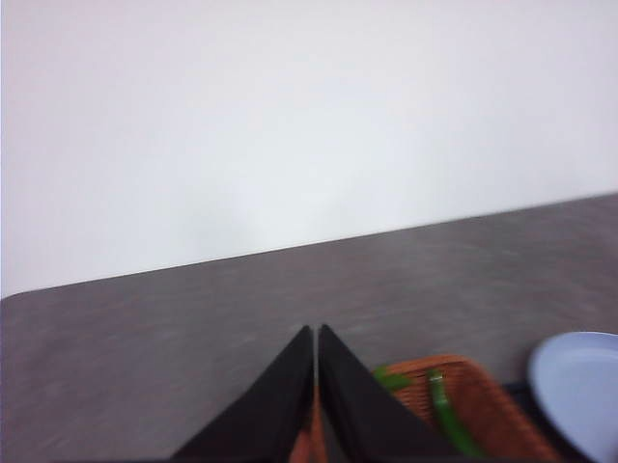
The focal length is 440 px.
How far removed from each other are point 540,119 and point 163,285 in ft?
2.392

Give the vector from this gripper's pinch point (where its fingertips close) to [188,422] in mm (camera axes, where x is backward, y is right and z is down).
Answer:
(-369, -143, 183)

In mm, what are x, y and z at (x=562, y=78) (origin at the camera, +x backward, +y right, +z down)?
(-784, 438, -274)

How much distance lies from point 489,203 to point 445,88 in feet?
0.876

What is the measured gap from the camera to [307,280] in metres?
0.712

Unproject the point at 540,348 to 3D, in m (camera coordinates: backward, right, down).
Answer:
(-0.546, 0.277, 0.145)

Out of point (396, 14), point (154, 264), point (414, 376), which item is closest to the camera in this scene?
point (414, 376)

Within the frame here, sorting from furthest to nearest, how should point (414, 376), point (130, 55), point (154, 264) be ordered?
point (154, 264) > point (130, 55) > point (414, 376)

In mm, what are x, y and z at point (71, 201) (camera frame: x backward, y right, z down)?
(-654, -362, -46)

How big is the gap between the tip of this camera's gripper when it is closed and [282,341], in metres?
0.489

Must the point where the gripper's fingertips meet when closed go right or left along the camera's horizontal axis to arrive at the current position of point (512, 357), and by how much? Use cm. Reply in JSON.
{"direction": "right", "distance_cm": 24.8}

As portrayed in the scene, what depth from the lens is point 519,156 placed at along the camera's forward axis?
0.842 metres

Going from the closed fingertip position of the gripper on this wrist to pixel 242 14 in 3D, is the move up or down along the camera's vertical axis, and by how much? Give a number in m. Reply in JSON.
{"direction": "up", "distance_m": 0.328}

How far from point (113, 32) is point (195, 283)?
0.378 m

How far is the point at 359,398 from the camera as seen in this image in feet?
0.268

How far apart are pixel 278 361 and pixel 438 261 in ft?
2.245

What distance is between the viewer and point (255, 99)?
65.7 centimetres

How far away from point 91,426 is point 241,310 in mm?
237

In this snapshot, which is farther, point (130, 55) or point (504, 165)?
point (504, 165)

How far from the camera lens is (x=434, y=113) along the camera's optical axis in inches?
29.41

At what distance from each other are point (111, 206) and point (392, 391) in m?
0.493

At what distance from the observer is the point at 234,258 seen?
2.532ft

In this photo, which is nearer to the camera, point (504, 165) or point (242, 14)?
point (242, 14)

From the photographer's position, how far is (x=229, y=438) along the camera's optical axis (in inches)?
2.80

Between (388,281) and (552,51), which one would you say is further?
(552,51)

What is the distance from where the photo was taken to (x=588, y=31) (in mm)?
756

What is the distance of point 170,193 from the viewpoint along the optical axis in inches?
27.11
